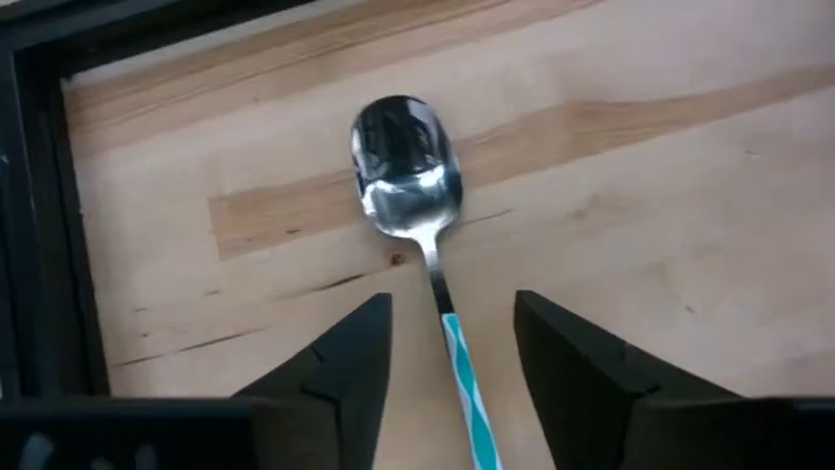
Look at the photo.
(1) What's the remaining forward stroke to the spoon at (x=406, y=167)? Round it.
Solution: 5 centimetres
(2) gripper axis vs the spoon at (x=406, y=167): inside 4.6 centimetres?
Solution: yes
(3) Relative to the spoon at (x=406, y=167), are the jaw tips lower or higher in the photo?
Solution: lower
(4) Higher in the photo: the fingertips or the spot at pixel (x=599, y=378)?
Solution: the fingertips
